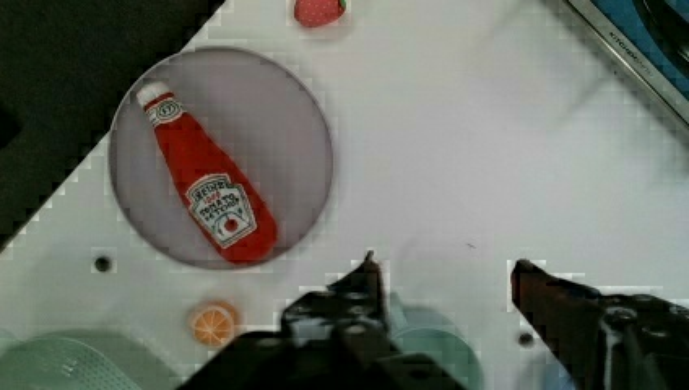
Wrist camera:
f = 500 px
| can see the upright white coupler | no |
| point column 628, row 264 distance from point column 223, row 88 | 525 millimetres |
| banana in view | no |
| sensor-to-table at column 454, row 138 distance | 600 millimetres |
